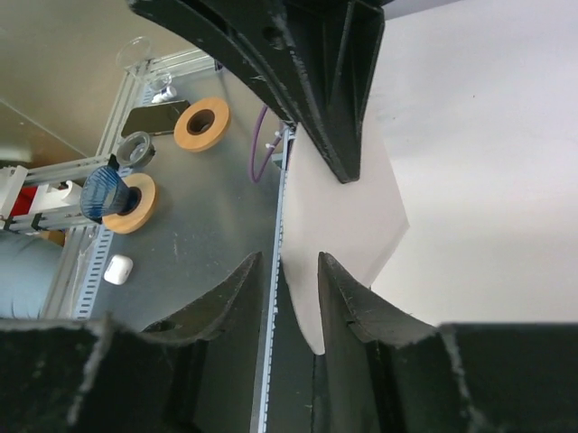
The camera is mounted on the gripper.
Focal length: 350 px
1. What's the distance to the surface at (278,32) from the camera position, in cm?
Approximately 13.2 centimeters.
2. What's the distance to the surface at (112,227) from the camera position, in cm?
Approximately 63.5 centimeters.
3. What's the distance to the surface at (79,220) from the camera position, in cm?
Approximately 71.1 centimeters.
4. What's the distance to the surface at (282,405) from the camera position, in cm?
Approximately 43.8 centimeters.
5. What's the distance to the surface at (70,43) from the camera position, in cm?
Approximately 136.3 centimeters.
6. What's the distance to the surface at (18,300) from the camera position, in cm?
Approximately 71.0 centimeters.
